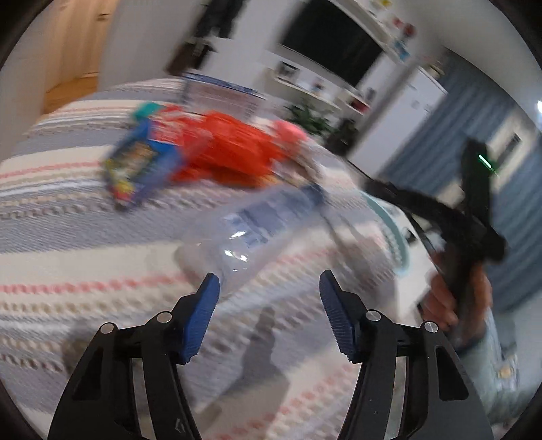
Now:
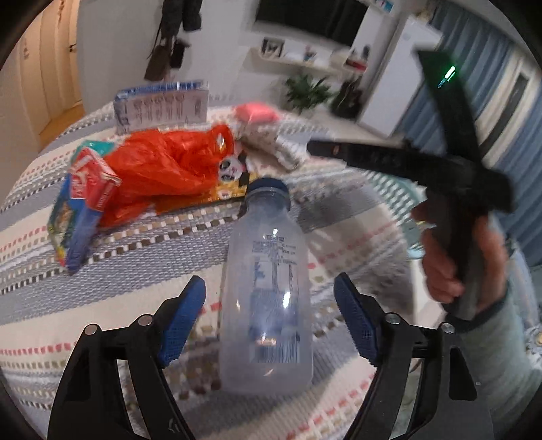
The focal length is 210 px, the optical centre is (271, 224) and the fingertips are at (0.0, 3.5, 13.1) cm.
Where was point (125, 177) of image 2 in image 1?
[214, 142]
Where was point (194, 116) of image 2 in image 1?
[244, 119]
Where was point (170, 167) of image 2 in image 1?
[252, 149]
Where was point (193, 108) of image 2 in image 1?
[246, 112]
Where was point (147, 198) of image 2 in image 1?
[212, 167]
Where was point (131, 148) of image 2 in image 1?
[221, 121]
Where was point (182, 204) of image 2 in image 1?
[238, 182]
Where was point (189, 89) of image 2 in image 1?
[247, 93]
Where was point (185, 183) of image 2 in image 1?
[257, 165]
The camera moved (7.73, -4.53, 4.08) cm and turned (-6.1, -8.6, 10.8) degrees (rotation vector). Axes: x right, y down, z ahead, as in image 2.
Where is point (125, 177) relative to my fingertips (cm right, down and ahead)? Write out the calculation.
In image 1: (214, 142)
Lens distortion: too large to triangulate
Depth ≈ 14.2 cm
Right of the camera ≈ -12.4 cm
Down from the camera ≈ -4.0 cm
Offset = (right, down, depth) − fingertips = (-12.4, -4.0, 14.2) − (0.0, 3.5, 13.1) = (-12.4, -7.5, 1.1) cm
Would closing now pinch that exact spot? no
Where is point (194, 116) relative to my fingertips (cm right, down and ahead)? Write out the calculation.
In image 1: (244, 119)
Lens distortion: too large to triangulate
Depth ≈ 26.2 cm
Right of the camera ≈ -11.2 cm
Down from the camera ≈ -15.8 cm
Offset = (right, down, depth) − fingertips = (-11.2, -15.8, 26.2) − (0.0, 3.5, 13.1) = (-11.2, -19.3, 13.1) cm
Would closing now pinch that exact spot? no
